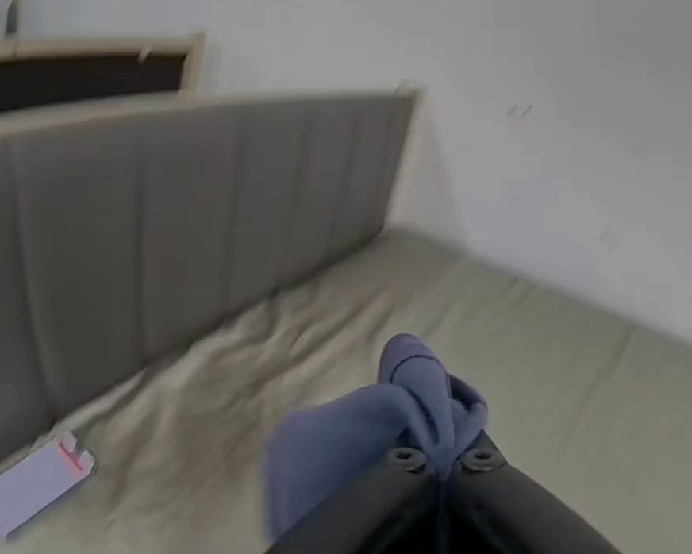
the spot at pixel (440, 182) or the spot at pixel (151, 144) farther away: the spot at pixel (440, 182)
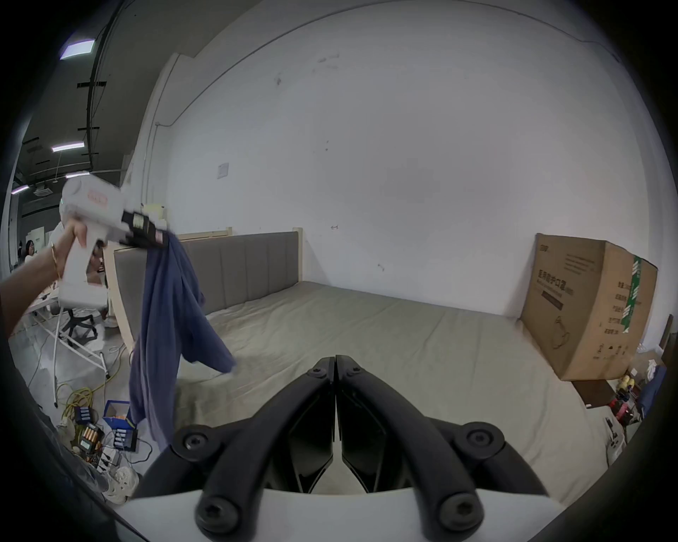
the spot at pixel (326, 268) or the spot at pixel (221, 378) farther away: the spot at pixel (326, 268)
